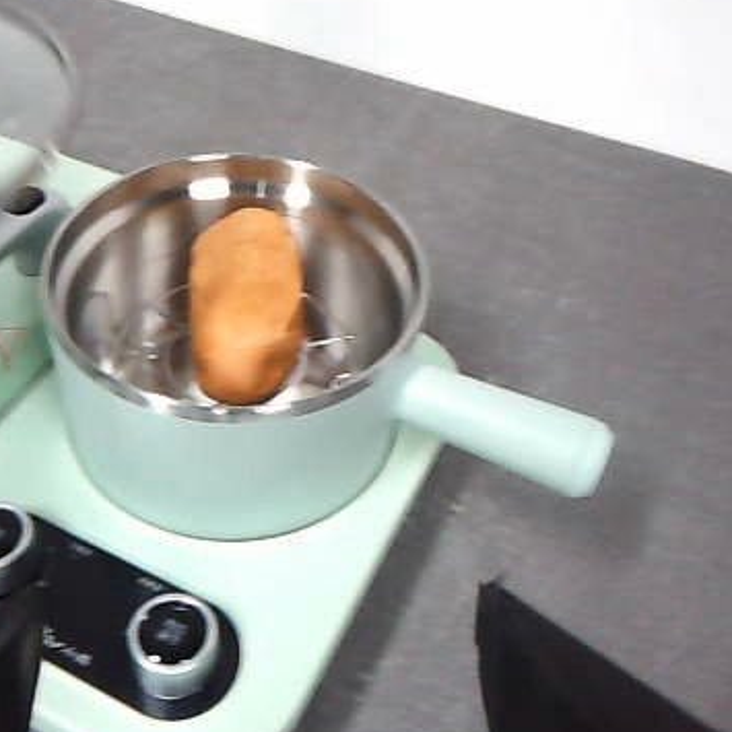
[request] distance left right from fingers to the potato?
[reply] left: 5 mm
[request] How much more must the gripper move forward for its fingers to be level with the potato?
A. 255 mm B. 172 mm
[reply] A.
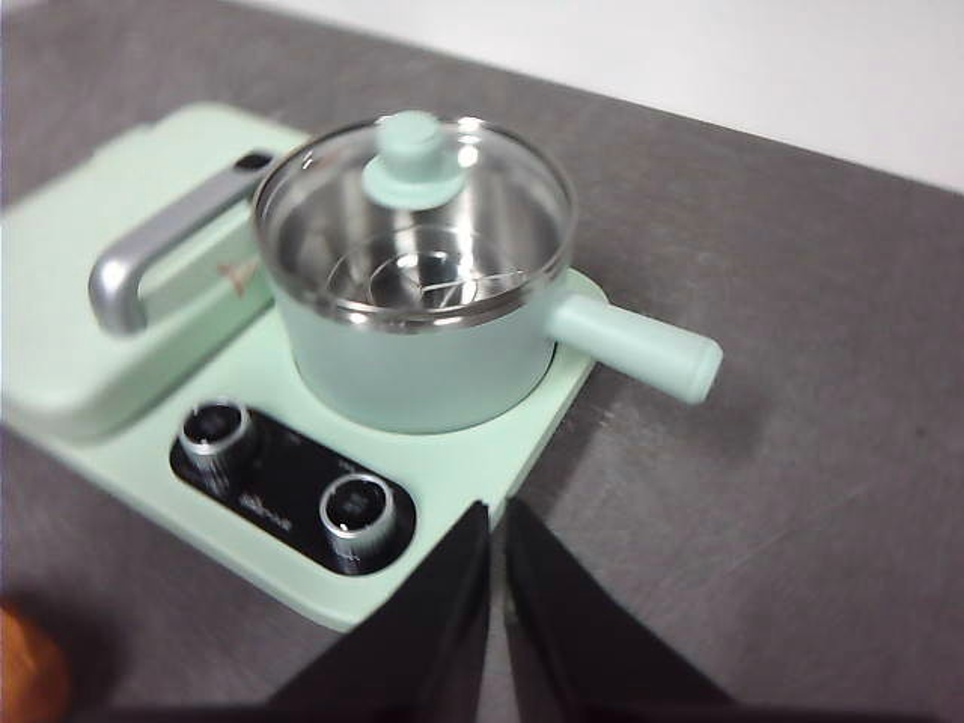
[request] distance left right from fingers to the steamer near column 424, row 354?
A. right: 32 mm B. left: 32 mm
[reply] B.
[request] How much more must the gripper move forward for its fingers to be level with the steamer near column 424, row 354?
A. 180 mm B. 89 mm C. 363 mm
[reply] A.
